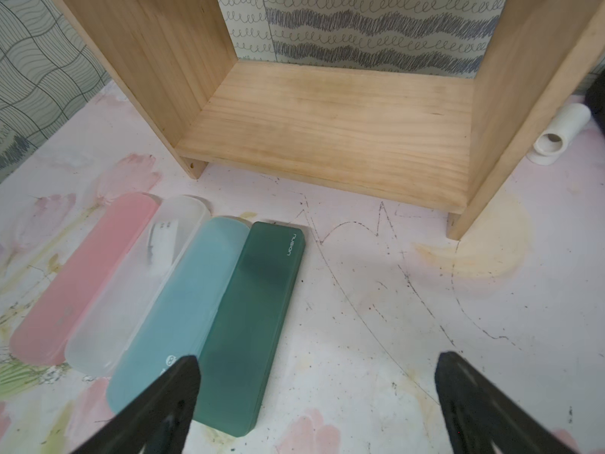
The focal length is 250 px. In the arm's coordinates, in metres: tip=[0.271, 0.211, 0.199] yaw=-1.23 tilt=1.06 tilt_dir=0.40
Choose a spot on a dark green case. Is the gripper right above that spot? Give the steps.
Dark green case: at (239, 350)
Where the gripper would land: (335, 390)
Gap right in the picture ~ -0.095 m
Gap up in the picture ~ 0.029 m
Picture right, in the arm's axes = (cos(yaw), sin(yaw)) = (cos(-1.23), sin(-1.23)) = (0.334, -0.942)
Picture up, in the arm's axes = (-sin(yaw), cos(yaw)) = (0.942, 0.334)
Move = gap right * picture right + gap up * picture up = -0.095 * (0.334, -0.942) + 0.029 * (0.942, 0.334) = (-0.004, 0.099) m
Goal = tip + move = (0.271, 0.211) + (-0.004, 0.099) = (0.267, 0.310) m
Length of the move = sqrt((-0.004)**2 + 0.099**2) = 0.099 m
Lined up (within 0.02 m)? 0.099 >= 0.02, so no
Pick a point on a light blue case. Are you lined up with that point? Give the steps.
Light blue case: at (171, 336)
Where the gripper would land: (335, 390)
Gap right in the picture ~ -0.177 m
Gap up in the picture ~ 0.045 m
Picture right, in the arm's axes = (cos(yaw), sin(yaw)) = (cos(-1.23), sin(-1.23)) = (0.334, -0.942)
Picture up, in the arm's axes = (-sin(yaw), cos(yaw)) = (0.942, 0.334)
Move = gap right * picture right + gap up * picture up = -0.177 * (0.334, -0.942) + 0.045 * (0.942, 0.334) = (-0.017, 0.182) m
Goal = tip + move = (0.271, 0.211) + (-0.017, 0.182) = (0.254, 0.393) m
Length of the move = sqrt((-0.017)**2 + 0.182**2) = 0.183 m
Lined up (within 0.02 m)? 0.183 >= 0.02, so no
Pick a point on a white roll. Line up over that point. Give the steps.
White roll: at (569, 122)
Where the gripper would land: (335, 390)
Gap right in the picture ~ 0.293 m
Gap up in the picture ~ 0.254 m
Picture right, in the arm's axes = (cos(yaw), sin(yaw)) = (cos(-1.23), sin(-1.23)) = (0.334, -0.942)
Picture up, in the arm's axes = (-sin(yaw), cos(yaw)) = (0.942, 0.334)
Move = gap right * picture right + gap up * picture up = 0.293 * (0.334, -0.942) + 0.254 * (0.942, 0.334) = (0.337, -0.191) m
Goal = tip + move = (0.271, 0.211) + (0.337, -0.191) = (0.608, 0.020) m
Length of the move = sqrt(0.337**2 + (-0.191)**2) = 0.387 m
Lined up before the move (within 0.02 m)? 0.387 >= 0.02, so no
